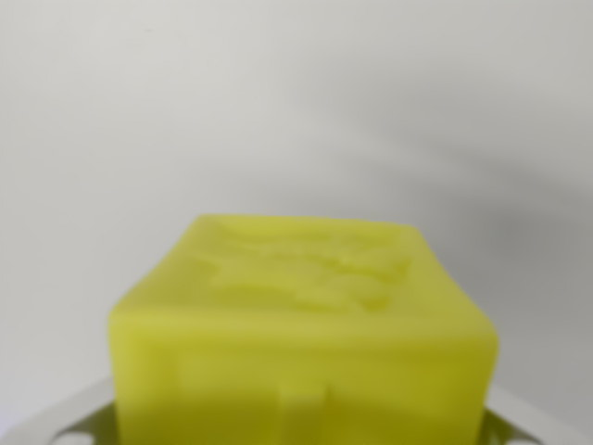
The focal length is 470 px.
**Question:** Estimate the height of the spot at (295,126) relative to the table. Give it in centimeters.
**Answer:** 0

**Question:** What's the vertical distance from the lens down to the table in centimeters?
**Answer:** 33

